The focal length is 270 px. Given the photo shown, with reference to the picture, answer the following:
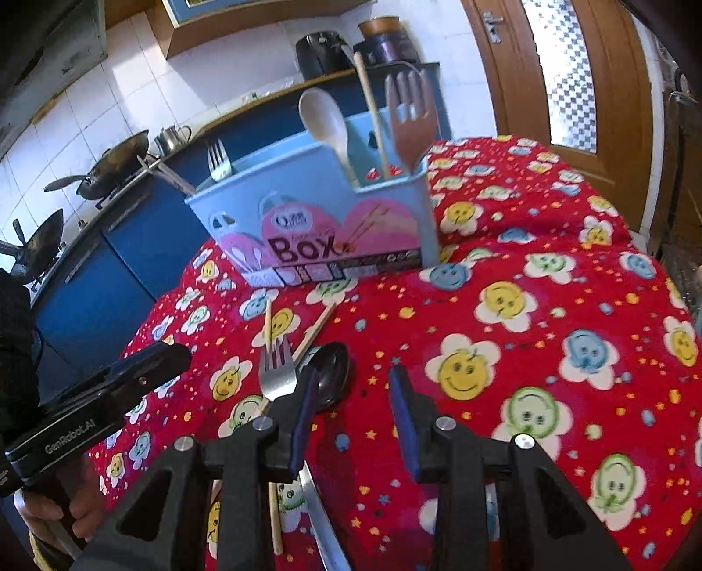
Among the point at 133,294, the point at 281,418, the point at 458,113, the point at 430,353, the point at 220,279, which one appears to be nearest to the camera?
the point at 281,418

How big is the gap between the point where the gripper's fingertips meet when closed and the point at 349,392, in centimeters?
1.6

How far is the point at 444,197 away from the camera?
0.799 feet

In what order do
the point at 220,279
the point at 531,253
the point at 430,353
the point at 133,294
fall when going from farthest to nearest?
the point at 133,294
the point at 220,279
the point at 531,253
the point at 430,353

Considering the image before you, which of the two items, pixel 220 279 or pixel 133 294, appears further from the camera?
pixel 133 294

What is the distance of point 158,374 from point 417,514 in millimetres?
151

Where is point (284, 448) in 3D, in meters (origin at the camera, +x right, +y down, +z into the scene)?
(-0.019, 0.040, 0.067)

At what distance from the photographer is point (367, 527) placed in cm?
8.8

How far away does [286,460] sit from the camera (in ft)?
0.203

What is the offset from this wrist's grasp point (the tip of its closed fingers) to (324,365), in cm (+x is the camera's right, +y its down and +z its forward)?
(-1.6, -0.4, 1.3)

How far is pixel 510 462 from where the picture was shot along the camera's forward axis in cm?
6.1

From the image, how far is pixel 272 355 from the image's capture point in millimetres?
171

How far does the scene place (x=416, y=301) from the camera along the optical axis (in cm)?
16.8

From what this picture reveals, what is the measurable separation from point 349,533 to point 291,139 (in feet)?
0.856

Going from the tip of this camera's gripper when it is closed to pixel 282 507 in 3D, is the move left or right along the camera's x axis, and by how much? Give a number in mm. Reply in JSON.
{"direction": "left", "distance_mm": 36}

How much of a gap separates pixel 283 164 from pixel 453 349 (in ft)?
0.476

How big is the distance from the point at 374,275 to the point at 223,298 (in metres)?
0.164

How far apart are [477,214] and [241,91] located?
4.330 ft

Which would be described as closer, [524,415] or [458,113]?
[524,415]

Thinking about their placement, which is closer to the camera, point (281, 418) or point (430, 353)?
point (281, 418)

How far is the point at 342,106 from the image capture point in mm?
782

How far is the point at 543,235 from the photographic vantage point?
0.187m

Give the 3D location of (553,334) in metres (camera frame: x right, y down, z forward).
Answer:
(0.110, 0.016, 0.116)

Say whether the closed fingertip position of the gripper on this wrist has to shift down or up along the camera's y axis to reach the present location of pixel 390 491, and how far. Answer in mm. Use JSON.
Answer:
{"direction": "down", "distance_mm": 45}

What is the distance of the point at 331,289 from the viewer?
0.207 metres

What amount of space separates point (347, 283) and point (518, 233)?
0.520ft

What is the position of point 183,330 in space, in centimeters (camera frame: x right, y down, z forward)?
(-18.1, 2.8, 24.8)
